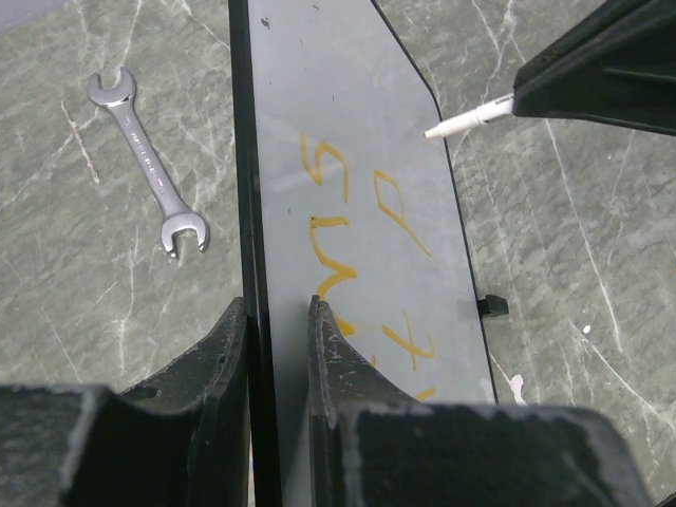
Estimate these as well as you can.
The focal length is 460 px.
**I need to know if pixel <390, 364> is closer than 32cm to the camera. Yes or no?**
yes

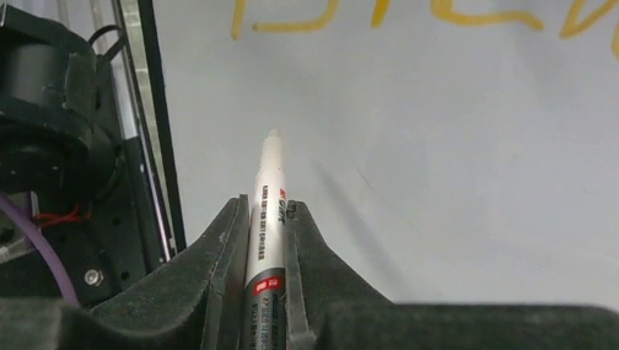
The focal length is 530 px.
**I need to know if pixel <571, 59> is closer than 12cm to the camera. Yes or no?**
no

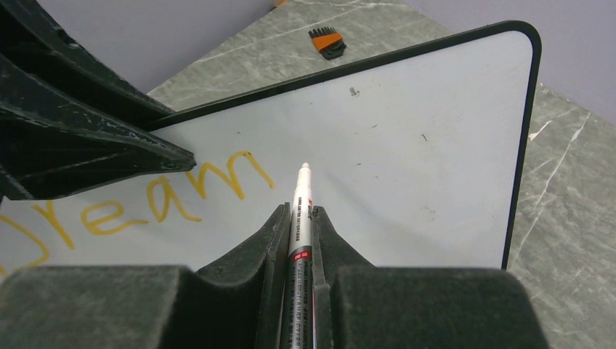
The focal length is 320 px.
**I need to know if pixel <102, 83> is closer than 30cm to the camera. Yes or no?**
yes

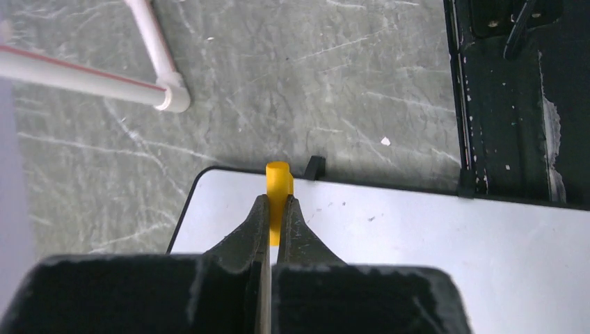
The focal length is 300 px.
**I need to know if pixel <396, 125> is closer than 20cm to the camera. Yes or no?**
no

